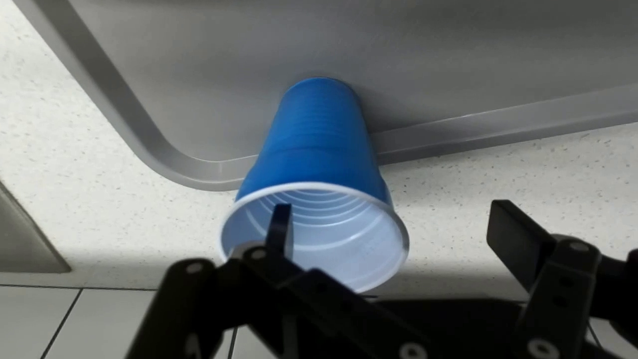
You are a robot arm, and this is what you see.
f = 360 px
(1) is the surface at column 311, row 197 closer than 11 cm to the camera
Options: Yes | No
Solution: No
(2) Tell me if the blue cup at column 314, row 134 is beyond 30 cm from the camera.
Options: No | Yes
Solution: No
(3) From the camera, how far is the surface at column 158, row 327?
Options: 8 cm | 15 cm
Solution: 8 cm
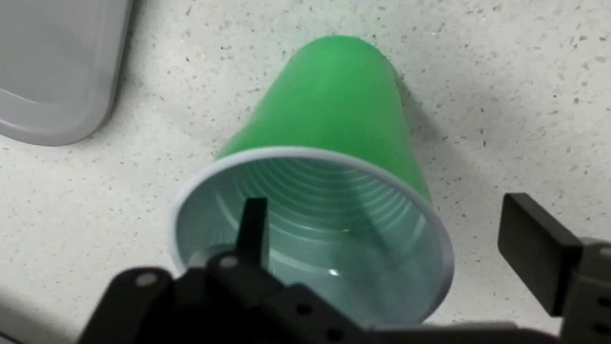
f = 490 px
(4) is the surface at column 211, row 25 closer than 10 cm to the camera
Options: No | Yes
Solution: No
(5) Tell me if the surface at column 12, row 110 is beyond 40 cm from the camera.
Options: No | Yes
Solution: No
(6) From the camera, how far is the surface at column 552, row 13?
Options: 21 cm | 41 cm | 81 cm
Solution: 21 cm
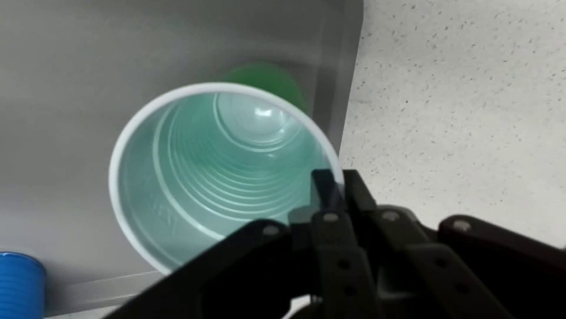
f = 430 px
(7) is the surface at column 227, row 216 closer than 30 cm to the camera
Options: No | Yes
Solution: Yes
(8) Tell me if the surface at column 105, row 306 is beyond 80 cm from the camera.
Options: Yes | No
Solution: No
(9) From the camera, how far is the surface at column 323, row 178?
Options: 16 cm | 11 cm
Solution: 16 cm
